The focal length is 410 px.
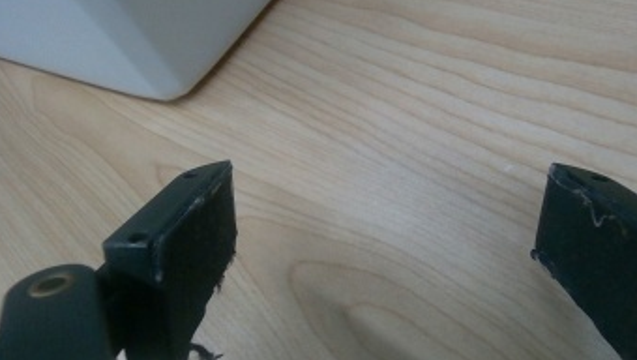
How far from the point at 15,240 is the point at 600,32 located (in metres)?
0.234

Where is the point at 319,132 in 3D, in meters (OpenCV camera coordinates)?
(0.001, -0.018, 0.151)

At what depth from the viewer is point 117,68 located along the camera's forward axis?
6.64 inches

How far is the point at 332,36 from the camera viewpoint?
0.591 feet

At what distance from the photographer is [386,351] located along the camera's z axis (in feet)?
0.342

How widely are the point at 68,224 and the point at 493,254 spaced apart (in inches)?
6.02

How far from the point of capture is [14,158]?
0.640 feet

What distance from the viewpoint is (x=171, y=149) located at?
16.9 centimetres

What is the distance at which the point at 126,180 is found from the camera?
0.545ft

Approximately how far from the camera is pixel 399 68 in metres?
0.157

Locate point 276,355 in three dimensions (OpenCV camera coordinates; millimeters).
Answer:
(-11, 47, 112)

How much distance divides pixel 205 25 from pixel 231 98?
32 mm

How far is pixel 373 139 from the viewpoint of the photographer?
142mm

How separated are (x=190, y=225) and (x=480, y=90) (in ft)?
0.364

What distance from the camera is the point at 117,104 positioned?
7.74 inches

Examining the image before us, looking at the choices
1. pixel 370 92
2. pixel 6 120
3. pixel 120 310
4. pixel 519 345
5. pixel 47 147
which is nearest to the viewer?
pixel 120 310

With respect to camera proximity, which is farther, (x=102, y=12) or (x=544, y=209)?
(x=102, y=12)

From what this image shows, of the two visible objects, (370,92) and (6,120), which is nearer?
(370,92)

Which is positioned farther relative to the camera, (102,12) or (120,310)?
(102,12)

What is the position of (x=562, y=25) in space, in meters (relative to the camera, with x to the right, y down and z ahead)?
(0.093, -0.059, 0.146)

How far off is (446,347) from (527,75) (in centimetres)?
9.7

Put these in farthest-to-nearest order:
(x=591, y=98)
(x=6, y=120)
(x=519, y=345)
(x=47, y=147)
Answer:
(x=6, y=120) → (x=47, y=147) → (x=591, y=98) → (x=519, y=345)

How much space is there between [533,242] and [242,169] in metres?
0.099
